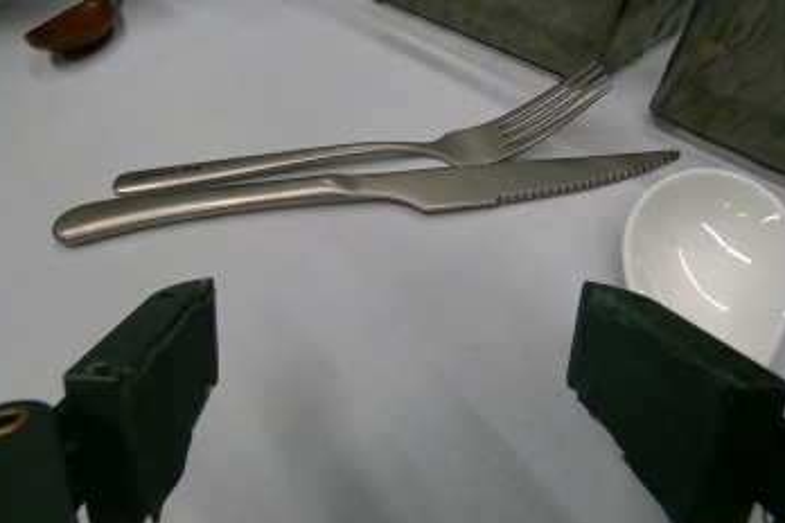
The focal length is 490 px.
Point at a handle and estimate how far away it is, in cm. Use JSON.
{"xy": [98, 219], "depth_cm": 18.3}
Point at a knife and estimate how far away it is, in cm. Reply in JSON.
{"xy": [445, 188], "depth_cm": 17.3}
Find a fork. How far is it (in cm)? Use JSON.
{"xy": [479, 145], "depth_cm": 18.6}
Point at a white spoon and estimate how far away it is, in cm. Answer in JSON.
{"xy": [711, 233], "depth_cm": 13.5}
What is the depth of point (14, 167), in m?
0.22
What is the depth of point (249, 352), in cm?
14.5
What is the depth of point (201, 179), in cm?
19.4
